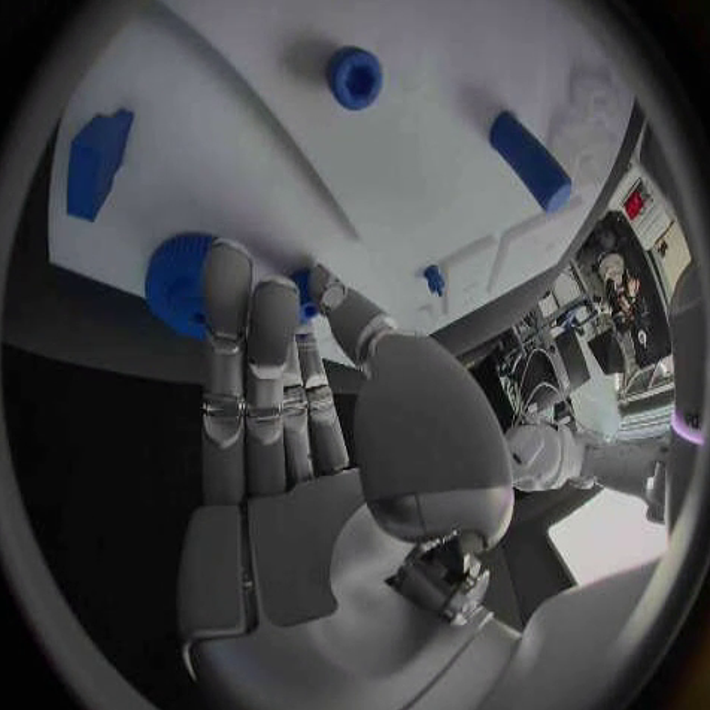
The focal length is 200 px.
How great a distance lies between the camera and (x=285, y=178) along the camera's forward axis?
6.8 centimetres

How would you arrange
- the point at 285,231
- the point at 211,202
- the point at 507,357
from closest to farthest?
the point at 211,202, the point at 285,231, the point at 507,357

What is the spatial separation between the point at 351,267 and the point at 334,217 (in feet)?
0.128

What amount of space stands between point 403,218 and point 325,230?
41mm

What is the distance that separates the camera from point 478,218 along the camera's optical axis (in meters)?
0.116

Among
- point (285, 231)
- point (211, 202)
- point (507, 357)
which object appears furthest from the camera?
point (507, 357)

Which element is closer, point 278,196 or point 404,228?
point 278,196

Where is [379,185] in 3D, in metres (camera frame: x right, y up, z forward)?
(0.011, 0.058, 0.074)

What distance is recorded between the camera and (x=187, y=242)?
0.217 ft

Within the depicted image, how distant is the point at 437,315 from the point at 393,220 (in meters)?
0.183

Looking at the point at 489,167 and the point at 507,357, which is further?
the point at 507,357

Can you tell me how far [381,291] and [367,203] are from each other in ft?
0.292

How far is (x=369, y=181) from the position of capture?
7.0cm

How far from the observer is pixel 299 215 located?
0.085 metres

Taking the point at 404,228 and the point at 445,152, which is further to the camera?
the point at 404,228

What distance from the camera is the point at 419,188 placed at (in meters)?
0.081

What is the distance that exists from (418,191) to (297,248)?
0.067 meters

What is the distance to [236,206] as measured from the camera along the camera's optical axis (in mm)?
69

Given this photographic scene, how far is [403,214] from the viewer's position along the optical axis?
92mm

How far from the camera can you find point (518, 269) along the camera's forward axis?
0.650 ft

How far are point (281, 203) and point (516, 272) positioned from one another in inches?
11.05

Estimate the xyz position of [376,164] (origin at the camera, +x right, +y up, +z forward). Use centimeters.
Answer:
(0.9, 6.0, 6.5)

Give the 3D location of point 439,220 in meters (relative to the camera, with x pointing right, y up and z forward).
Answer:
(0.054, 0.069, 0.111)
